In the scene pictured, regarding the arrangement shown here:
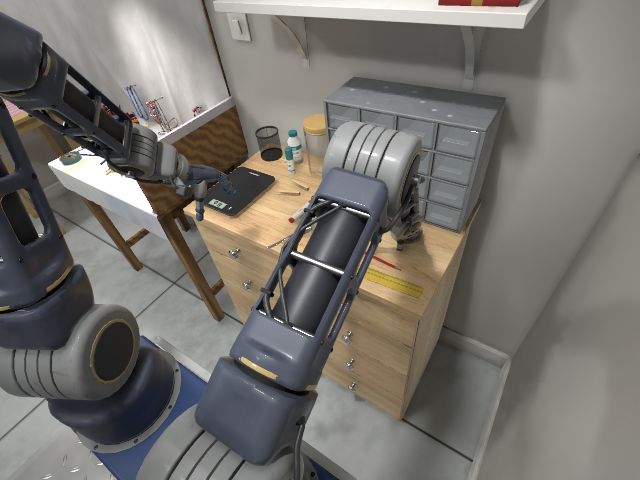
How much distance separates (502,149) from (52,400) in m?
1.020

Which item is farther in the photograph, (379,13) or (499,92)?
(499,92)

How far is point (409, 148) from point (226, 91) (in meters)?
1.134

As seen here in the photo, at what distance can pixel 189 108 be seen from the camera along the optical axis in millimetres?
1502

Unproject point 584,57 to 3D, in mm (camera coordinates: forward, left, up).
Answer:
(689, -521, 360)

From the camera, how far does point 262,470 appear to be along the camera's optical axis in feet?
0.941

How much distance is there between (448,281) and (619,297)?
1.872 ft

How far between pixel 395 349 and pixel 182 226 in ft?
5.662

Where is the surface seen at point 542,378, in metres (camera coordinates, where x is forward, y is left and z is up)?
(0.798, -0.507, -0.316)

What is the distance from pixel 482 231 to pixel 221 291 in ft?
4.424

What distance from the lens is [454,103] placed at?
80.3 cm

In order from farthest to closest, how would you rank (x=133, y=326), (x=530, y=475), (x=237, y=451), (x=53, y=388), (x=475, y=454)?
(x=475, y=454) > (x=530, y=475) > (x=133, y=326) > (x=53, y=388) > (x=237, y=451)

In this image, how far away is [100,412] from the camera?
1.472 ft

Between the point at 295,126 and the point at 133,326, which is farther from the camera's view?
the point at 295,126

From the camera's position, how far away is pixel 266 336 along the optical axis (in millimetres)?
321

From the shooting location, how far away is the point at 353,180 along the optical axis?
1.227ft

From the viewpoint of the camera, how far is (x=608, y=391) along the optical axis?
1.460ft

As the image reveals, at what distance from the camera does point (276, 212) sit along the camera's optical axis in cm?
106.2

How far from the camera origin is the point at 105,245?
2254 mm

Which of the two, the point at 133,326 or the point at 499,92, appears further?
the point at 499,92

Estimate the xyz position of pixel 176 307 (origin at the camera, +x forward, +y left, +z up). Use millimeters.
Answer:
(1846, 757, -356)

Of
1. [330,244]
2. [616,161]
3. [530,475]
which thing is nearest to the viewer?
[330,244]

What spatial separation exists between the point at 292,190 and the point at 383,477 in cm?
104.8
